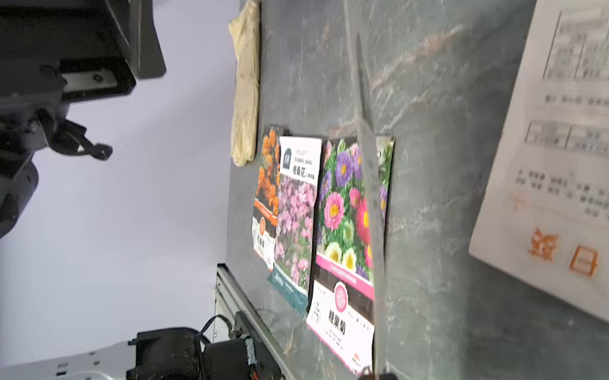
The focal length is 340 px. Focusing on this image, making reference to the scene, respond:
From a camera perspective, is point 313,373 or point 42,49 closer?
point 42,49

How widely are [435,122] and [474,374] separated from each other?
0.441 ft

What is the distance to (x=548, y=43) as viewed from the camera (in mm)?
134

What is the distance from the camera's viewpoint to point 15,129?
10.13 inches

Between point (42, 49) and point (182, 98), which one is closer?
point (42, 49)

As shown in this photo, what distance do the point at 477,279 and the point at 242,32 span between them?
57.1 centimetres

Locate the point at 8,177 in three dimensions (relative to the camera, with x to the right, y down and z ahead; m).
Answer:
(-0.198, -0.007, 0.280)

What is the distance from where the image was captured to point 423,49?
210 mm

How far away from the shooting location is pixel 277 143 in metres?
0.450

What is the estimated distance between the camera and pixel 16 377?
15.77 inches

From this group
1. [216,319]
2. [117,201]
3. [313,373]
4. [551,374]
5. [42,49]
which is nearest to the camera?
[551,374]

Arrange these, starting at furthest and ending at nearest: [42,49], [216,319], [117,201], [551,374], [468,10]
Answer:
[216,319], [117,201], [42,49], [468,10], [551,374]

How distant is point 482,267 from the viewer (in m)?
0.158

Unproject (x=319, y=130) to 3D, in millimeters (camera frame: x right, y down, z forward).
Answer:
(18, -56, 346)

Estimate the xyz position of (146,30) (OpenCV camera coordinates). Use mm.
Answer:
(-90, -88, 227)

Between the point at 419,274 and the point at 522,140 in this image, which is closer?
the point at 522,140

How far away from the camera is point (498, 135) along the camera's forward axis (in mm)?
155

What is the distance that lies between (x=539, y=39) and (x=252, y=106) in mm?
458

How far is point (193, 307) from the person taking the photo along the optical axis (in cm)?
78.8

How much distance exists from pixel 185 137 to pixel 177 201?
12.2 centimetres

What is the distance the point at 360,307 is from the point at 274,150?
25.7 cm

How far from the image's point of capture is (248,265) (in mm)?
573

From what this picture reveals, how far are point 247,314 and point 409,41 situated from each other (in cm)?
46.4
